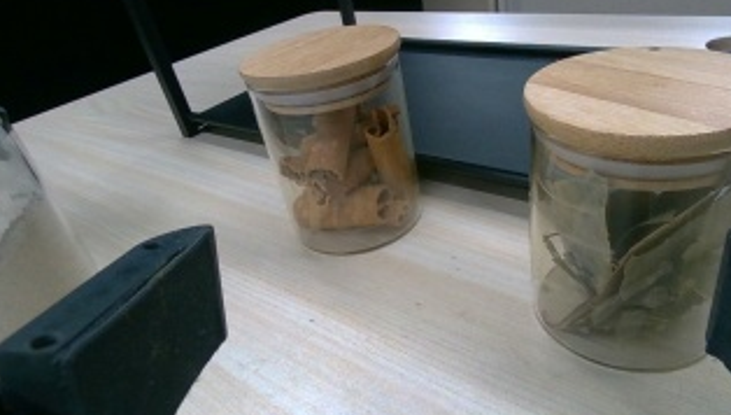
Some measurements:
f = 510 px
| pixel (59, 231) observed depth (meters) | 0.242 |
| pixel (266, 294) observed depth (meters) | 0.231 |
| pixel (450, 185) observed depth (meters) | 0.281 |
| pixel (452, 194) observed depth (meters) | 0.273 |
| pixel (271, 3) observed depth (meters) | 1.100 |
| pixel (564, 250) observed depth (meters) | 0.154 |
